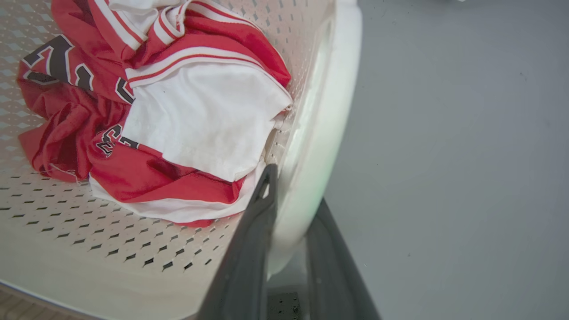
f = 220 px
real distance the spot at pixel (x=429, y=298) to the spot at pixel (x=398, y=123) ... 30 centimetres
real distance the spot at pixel (x=470, y=177) to the spot at pixel (x=470, y=94) ... 16 centimetres
real distance the spot at pixel (x=503, y=293) to the spot at pixel (x=241, y=120) ... 51 centimetres
the spot at pixel (x=503, y=293) distance from viewpoint ... 35 centimetres
greater camera distance (the spot at pixel (x=142, y=181), the spot at pixel (x=398, y=123)) ... The spot at pixel (x=398, y=123)
depth reading for the spot at pixel (x=470, y=177) ... 38 centimetres
greater camera distance (the spot at pixel (x=241, y=120), the spot at pixel (x=429, y=298)) ... The spot at pixel (x=429, y=298)
